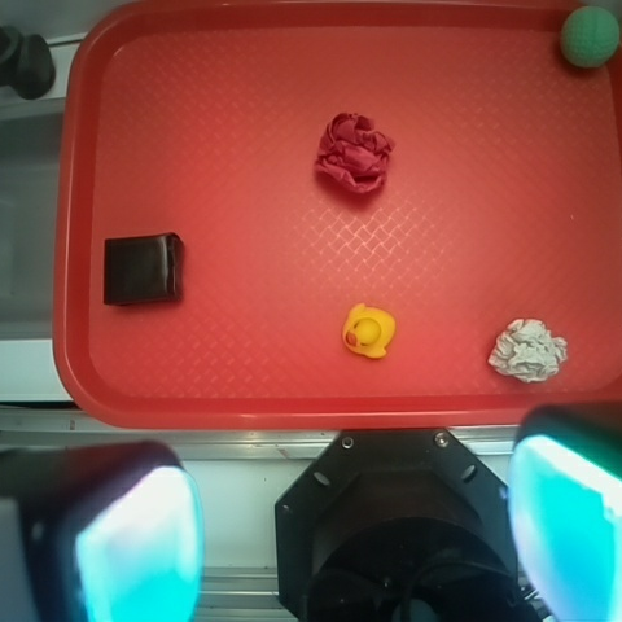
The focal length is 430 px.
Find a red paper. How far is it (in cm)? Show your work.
Pixel: (353, 153)
Opposite edges: (322, 136), (388, 169)
Size in the image = √((388 - 322)² + (169 - 136)²) = 74 px
True size ≈ 5.0 cm
Distance from the camera = focal length × true size / size in the image = 430 × 5.0 / 74 = 29.1 cm
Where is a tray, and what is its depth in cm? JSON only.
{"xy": [226, 388], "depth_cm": 28.6}
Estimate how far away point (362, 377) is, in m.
0.288
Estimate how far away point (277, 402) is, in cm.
28.4
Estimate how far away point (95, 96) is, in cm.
29.7
